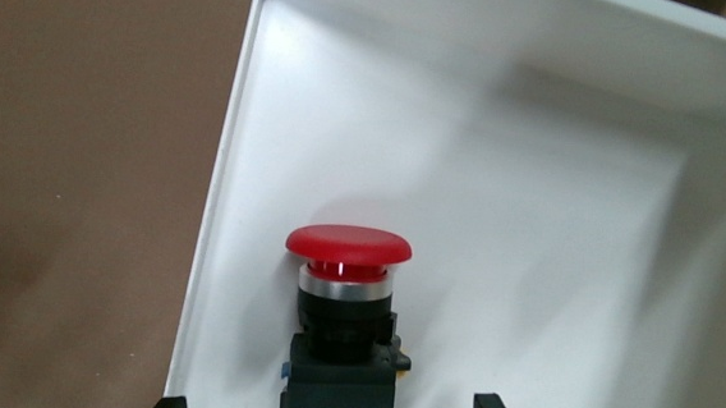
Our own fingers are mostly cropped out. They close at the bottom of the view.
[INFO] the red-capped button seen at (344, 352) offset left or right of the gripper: Right 0.005 metres.
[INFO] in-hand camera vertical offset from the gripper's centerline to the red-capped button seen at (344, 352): Up 0.023 metres.
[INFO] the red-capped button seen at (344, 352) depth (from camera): 0.148 metres.
